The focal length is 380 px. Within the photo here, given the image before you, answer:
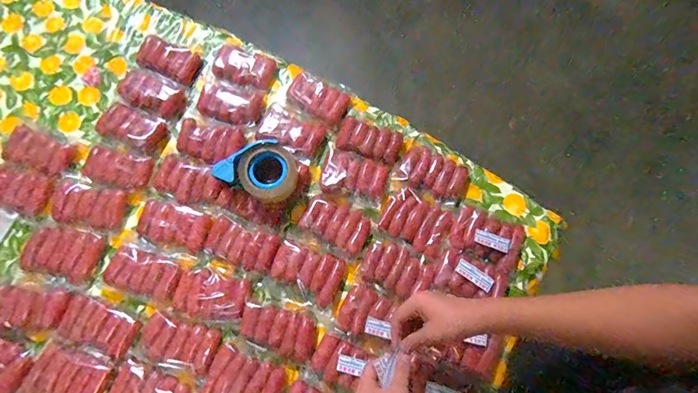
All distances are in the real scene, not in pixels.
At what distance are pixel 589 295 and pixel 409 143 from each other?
449mm

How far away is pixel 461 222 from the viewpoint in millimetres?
728

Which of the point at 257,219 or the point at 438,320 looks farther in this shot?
the point at 257,219

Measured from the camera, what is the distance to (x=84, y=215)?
2.362ft

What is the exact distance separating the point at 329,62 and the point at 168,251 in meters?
1.702

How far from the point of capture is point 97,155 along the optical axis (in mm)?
755

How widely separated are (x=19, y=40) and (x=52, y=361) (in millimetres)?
683

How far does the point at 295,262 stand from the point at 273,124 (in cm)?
28.8

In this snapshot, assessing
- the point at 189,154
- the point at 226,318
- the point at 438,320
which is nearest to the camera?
the point at 438,320

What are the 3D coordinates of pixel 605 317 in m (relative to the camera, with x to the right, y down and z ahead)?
(0.291, 0.137, 0.425)

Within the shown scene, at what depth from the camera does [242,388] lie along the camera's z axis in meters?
0.643

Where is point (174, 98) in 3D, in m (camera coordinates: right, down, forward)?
(-0.371, -0.208, 0.796)

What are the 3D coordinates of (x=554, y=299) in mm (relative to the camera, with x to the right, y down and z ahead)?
(254, 128, 463)

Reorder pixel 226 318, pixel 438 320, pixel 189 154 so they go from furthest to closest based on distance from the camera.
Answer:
pixel 189 154
pixel 226 318
pixel 438 320

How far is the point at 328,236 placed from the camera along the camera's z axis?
721 millimetres

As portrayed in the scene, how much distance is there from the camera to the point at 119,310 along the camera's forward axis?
26.91 inches

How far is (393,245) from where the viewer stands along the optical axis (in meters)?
0.723

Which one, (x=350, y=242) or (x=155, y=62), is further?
(x=155, y=62)

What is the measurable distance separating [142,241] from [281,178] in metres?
0.286

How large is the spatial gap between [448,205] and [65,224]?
733 millimetres

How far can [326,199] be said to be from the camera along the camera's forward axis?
74.1 centimetres

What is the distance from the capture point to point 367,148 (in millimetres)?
777
